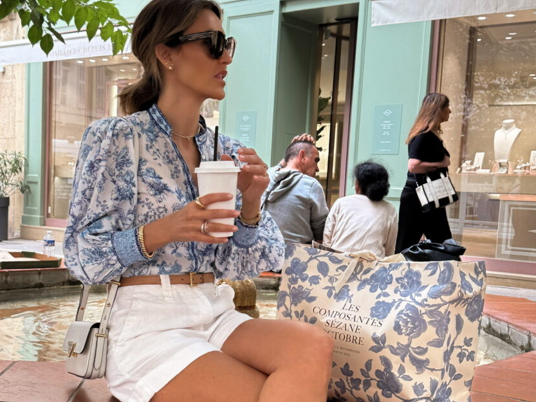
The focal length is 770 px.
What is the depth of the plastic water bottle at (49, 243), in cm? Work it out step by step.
Endpoints: (49, 230), (49, 256)
Physical size ≈ 24.2 cm
Size in the image = 256 − 230 = 26 px
Distance = focal length × physical size / size in the image = 770 × 24.2 / 26 = 716.7 cm
